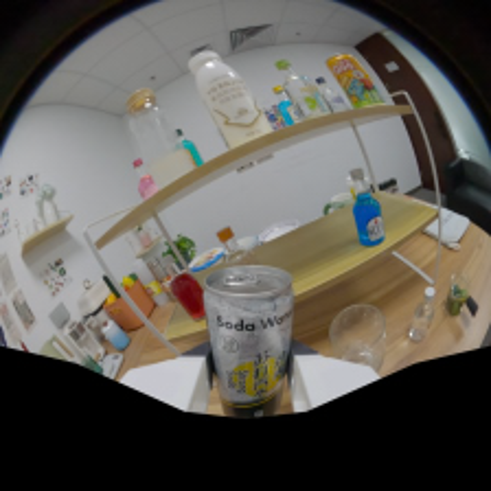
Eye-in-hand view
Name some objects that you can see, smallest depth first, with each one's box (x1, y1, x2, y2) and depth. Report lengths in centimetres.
small clear bottle: [276, 59, 331, 118], 14.7 cm
white bottle: [189, 50, 272, 149], 14.7 cm
glass jar: [125, 88, 197, 189], 16.3 cm
clear drinking glass: [329, 305, 386, 370], 19.5 cm
blue bottle: [351, 169, 386, 246], 19.5 cm
small clear bottle: [217, 228, 256, 265], 22.0 cm
small clear bottle: [316, 77, 349, 112], 22.1 cm
red bottle: [167, 263, 206, 320], 23.5 cm
blue bottle: [274, 85, 296, 127], 23.9 cm
blue bottle: [175, 129, 204, 167], 27.3 cm
pink bottle: [134, 158, 158, 199], 28.3 cm
orange box: [103, 281, 156, 331], 58.5 cm

